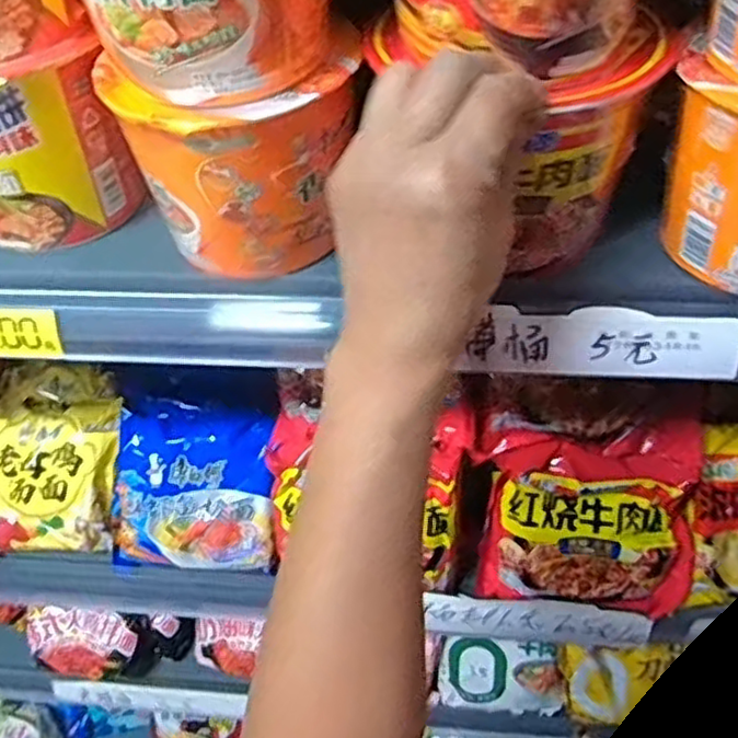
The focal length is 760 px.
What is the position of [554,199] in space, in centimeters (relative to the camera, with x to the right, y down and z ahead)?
(9.0, -8.2, 37.0)

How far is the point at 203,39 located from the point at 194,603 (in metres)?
0.555

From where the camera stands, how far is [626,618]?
2.147 ft

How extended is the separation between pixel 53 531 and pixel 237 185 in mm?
469

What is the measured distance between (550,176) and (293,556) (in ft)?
0.678

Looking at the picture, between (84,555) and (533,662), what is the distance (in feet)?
1.665

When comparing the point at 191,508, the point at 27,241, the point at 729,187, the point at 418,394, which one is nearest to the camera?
the point at 418,394

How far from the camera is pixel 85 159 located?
42.4 centimetres

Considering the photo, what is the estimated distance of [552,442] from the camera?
1.962ft

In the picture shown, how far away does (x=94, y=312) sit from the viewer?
0.440 m

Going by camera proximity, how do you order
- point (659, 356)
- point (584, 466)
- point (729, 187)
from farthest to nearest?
point (584, 466)
point (659, 356)
point (729, 187)

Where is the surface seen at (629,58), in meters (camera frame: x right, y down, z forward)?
(0.121, -0.145, 0.357)

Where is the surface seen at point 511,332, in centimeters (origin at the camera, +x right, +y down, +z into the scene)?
(7.7, -2.0, 41.0)

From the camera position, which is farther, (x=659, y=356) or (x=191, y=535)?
(x=191, y=535)

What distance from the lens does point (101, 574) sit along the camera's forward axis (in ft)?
2.353

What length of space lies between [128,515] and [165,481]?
54 millimetres

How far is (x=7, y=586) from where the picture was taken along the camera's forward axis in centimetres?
72.5

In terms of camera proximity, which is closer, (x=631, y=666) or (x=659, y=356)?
(x=659, y=356)

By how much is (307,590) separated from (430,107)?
19.8cm

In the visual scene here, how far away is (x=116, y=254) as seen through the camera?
17.97 inches

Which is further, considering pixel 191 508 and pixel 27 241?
pixel 191 508

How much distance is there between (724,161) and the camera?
34.7cm

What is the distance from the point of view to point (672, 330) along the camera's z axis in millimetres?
399
